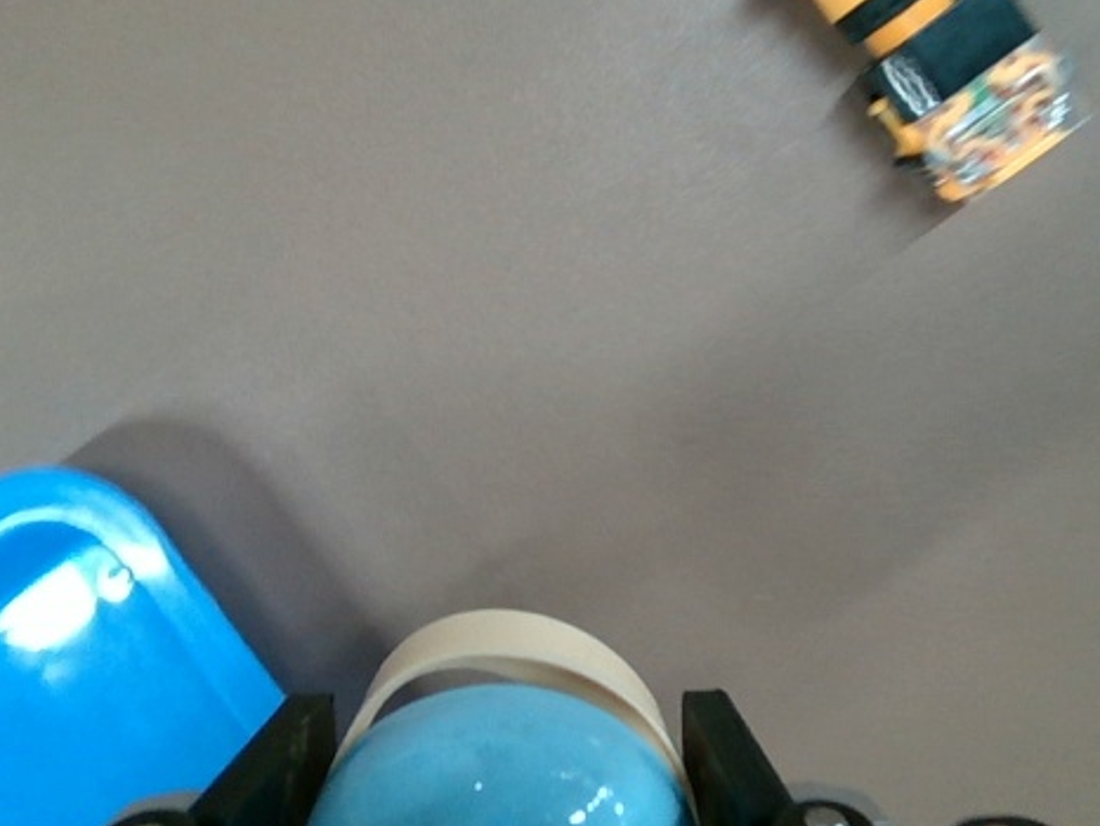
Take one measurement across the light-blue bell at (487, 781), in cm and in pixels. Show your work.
Real size ≈ 5.1 cm
Edge pixels: (326, 781), (688, 781)
Size in pixels = 688 - 326 = 362 px
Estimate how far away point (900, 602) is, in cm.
25.2
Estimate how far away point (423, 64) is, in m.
0.241
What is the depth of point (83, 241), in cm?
25.2
